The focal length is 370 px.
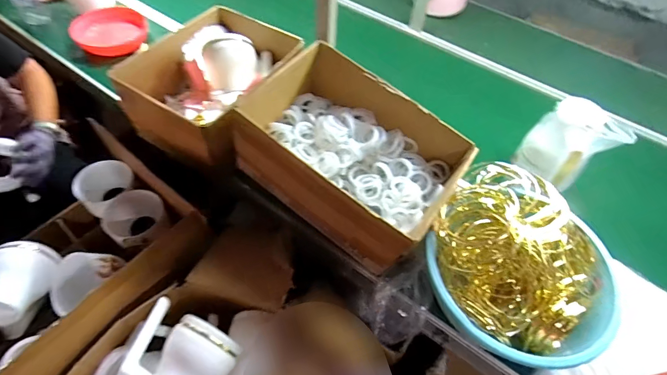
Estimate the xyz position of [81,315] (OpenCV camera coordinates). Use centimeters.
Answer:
(-47.1, 24.0, 70.0)

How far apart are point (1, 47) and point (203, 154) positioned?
77.4 cm

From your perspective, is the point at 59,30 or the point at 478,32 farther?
the point at 478,32

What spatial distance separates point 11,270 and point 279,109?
26.50 inches

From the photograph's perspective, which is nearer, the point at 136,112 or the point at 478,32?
the point at 136,112

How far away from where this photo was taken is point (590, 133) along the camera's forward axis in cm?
79.9

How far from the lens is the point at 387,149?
2.925ft

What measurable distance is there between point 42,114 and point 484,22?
5.094 ft

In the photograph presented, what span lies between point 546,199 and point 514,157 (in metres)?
0.297

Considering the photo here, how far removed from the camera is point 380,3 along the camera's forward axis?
1.887 m

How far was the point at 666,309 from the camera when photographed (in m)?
0.847

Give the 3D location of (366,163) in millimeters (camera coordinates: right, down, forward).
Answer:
(82, -60, 918)

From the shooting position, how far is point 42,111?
1056 mm

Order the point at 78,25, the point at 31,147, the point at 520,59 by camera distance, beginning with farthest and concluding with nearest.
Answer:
the point at 520,59, the point at 78,25, the point at 31,147

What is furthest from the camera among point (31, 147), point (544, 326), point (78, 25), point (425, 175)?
point (78, 25)

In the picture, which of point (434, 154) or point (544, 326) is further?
point (434, 154)

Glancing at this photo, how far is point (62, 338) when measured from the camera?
2.250ft

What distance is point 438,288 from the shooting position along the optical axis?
69.0 cm

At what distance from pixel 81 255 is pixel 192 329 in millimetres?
397

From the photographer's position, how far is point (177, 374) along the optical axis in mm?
663

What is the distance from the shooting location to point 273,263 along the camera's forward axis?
0.769 meters

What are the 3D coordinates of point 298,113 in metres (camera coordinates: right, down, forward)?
(-0.085, -0.181, 0.906)

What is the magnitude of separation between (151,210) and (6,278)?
313mm
